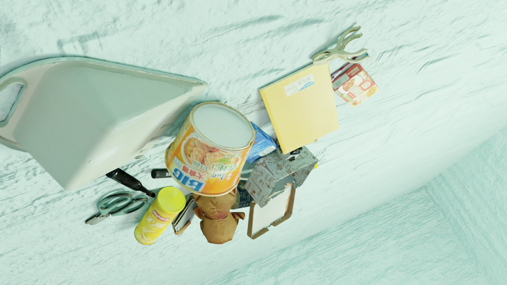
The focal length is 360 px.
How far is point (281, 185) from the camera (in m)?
0.967
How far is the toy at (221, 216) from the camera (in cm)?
98.5
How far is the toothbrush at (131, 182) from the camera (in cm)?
78.5
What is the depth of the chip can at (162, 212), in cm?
94.9
